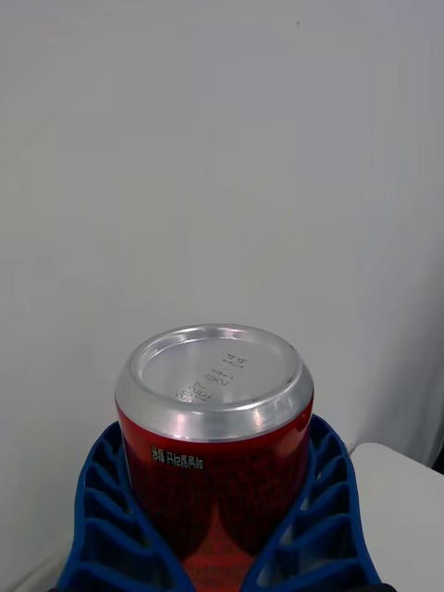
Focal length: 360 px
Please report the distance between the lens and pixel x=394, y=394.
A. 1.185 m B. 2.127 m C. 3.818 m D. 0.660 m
D.
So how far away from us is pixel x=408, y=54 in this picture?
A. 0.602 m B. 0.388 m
B.
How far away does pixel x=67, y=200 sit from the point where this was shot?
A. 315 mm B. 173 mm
B.
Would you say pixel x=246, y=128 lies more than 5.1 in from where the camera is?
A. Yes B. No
A.
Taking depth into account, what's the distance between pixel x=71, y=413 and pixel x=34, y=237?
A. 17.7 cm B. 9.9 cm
B.
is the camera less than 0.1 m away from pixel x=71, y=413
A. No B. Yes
A.
